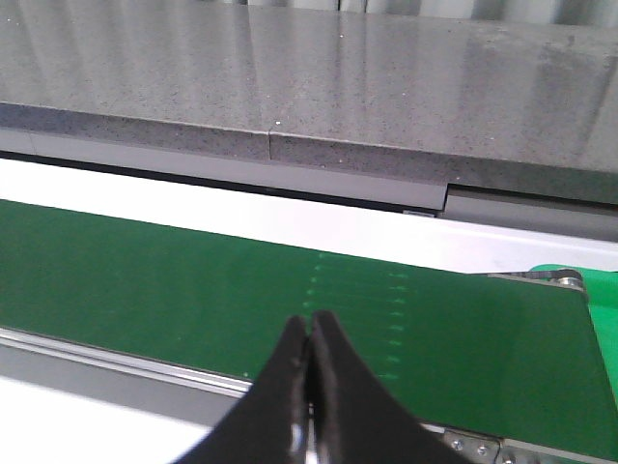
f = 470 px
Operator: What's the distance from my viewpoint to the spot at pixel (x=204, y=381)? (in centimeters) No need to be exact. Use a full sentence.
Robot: The camera is separated from the spot at pixel (x=204, y=381) by 34 centimeters.
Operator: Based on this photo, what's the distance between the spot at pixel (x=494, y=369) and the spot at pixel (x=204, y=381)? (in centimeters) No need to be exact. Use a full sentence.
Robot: Measured point to point, the spot at pixel (x=494, y=369) and the spot at pixel (x=204, y=381) are 21 centimeters apart.
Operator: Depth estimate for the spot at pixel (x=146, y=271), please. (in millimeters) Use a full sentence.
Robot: The spot at pixel (x=146, y=271) has a depth from the camera of 422 millimeters.
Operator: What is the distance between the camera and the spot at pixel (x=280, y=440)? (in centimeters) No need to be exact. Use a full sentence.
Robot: Measured from the camera, the spot at pixel (x=280, y=440) is 7 centimeters away.
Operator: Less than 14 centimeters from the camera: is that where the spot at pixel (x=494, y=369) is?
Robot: No.
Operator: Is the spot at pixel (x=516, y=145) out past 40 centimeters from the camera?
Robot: Yes.
